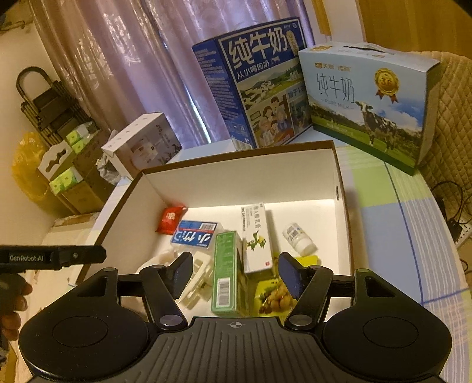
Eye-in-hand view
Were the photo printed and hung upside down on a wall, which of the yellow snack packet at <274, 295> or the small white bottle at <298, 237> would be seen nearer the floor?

the small white bottle

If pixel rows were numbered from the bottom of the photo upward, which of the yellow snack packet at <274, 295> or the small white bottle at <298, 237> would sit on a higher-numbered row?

the small white bottle

